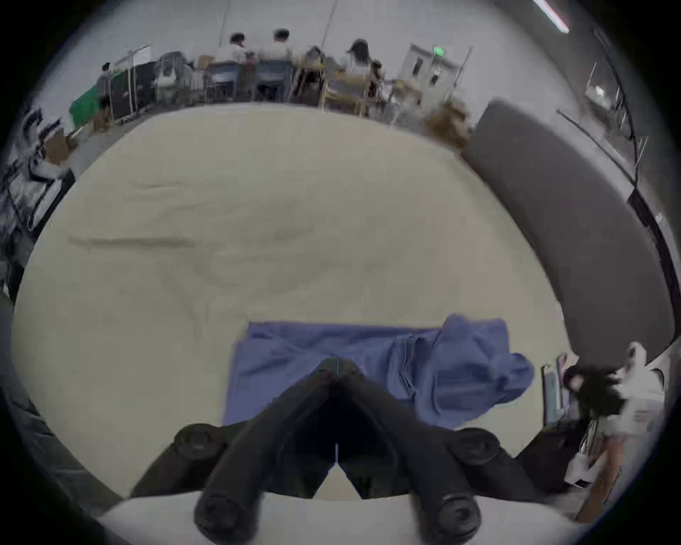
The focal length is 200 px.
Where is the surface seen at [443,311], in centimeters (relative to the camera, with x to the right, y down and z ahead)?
(16.3, 6.0, 29.0)

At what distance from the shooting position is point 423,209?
0.429 metres

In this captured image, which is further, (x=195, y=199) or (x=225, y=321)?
(x=195, y=199)

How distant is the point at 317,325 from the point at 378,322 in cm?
8.1

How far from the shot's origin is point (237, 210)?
310 mm

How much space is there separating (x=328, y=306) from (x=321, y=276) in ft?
0.151

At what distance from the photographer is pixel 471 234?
43.0 centimetres

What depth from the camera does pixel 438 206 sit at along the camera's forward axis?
1.497 feet

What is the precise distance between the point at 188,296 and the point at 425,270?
0.365m

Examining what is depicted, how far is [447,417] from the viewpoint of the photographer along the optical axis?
159 mm

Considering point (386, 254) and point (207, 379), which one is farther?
point (386, 254)

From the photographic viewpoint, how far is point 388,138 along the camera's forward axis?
669mm

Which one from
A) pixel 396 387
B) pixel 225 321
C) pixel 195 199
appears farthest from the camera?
pixel 195 199

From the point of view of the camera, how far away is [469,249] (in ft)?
1.292

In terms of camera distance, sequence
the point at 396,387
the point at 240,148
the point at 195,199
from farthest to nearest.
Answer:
1. the point at 240,148
2. the point at 195,199
3. the point at 396,387

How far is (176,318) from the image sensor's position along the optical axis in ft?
0.640

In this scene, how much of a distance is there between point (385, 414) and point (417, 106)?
698.6 centimetres

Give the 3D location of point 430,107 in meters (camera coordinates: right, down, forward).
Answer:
(2.706, -4.993, 4.314)

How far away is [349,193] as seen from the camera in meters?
0.397

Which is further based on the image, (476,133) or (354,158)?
(476,133)

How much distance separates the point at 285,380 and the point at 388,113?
418.5cm

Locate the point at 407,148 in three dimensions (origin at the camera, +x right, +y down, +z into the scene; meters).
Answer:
(0.258, -0.483, 0.654)

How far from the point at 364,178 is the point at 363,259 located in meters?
0.245
